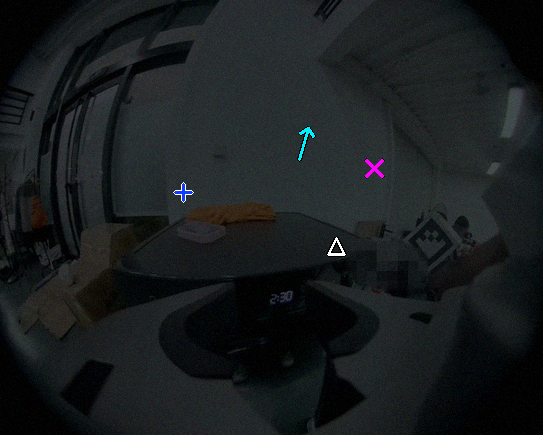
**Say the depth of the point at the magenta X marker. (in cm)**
roughly 115.2 centimetres

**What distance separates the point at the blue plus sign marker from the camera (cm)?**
roughly 78.3 centimetres

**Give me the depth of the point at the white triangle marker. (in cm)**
roughly 27.8 centimetres

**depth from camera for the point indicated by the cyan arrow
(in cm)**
roughly 89.7 centimetres

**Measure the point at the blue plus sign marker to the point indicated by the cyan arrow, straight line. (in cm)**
roughly 106.8 centimetres

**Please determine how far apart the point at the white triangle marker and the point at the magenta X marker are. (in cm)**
roughly 148.0 centimetres

